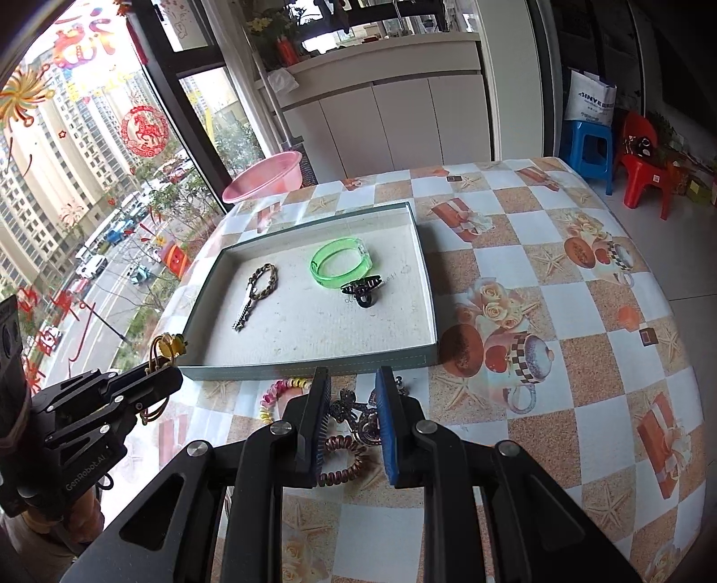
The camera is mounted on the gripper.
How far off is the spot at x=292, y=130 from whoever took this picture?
Maybe 1296 mm.

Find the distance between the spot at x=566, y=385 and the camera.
Roughly 173 mm.

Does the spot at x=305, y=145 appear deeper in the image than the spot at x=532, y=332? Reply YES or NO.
YES

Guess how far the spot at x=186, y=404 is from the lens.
273 mm, roughly.

